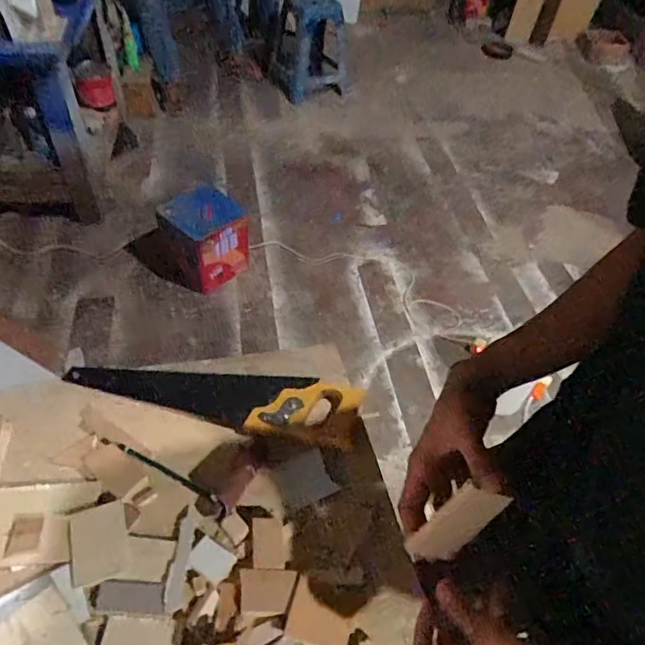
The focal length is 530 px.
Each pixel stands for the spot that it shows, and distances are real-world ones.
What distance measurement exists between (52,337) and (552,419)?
1845 millimetres

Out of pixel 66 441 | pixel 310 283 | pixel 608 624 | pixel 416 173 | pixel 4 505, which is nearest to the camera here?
pixel 608 624

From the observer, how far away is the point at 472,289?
202.6 centimetres

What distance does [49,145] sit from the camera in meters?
2.27

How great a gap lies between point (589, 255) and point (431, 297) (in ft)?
2.22

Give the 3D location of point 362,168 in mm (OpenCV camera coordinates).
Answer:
(198, -761, 2639)

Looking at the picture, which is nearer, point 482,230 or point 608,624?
point 608,624

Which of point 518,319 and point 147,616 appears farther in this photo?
point 518,319

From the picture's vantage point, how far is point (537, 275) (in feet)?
6.69

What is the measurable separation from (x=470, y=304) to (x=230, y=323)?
0.89m

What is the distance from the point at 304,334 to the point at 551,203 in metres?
1.40

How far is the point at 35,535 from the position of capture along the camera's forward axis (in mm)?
583

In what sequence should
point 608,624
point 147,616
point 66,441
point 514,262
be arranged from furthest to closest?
point 514,262 → point 66,441 → point 147,616 → point 608,624

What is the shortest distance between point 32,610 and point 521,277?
190.1 centimetres

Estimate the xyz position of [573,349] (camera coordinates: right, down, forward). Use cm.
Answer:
(22.7, 2.4, 48.2)

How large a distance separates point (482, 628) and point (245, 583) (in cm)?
25.5

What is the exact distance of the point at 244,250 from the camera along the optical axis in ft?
6.74

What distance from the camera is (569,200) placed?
2.41 metres

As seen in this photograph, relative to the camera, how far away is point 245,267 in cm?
209.0

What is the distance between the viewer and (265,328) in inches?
69.03

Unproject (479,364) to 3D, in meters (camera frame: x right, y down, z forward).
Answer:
(0.148, 0.039, 0.501)

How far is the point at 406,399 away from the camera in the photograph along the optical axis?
1676 mm

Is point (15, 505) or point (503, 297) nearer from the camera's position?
point (15, 505)
